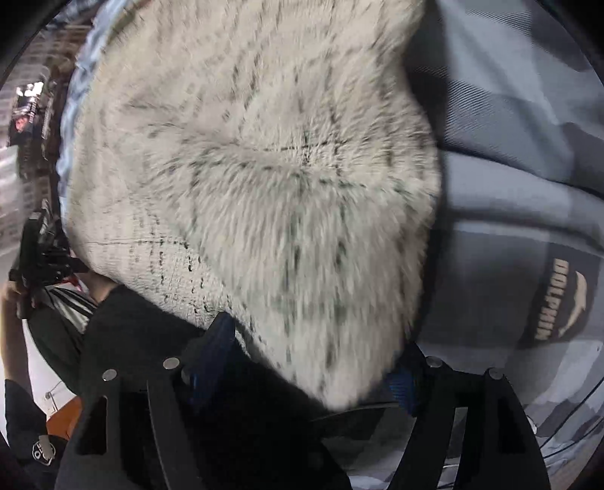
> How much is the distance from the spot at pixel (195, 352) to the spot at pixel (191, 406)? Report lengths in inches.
0.9
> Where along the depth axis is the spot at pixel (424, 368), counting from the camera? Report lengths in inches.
2.8
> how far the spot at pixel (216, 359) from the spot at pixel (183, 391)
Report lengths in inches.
0.8
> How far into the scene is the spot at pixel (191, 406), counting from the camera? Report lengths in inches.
2.4
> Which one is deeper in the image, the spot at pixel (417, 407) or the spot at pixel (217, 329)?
spot at pixel (217, 329)
